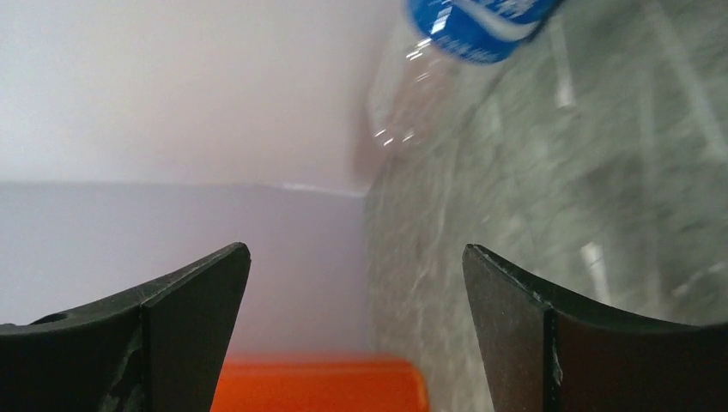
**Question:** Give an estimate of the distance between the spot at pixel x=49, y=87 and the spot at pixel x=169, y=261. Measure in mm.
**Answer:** 325 millimetres.

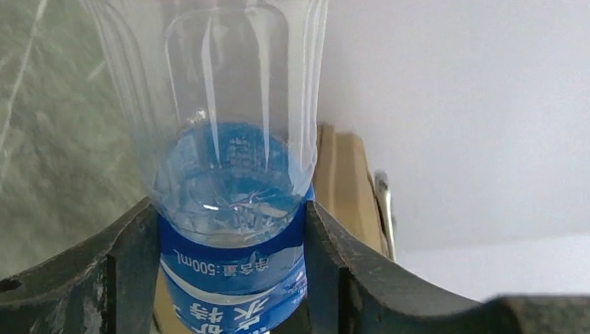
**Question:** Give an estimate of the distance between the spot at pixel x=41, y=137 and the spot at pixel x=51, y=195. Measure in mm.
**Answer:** 43 millimetres.

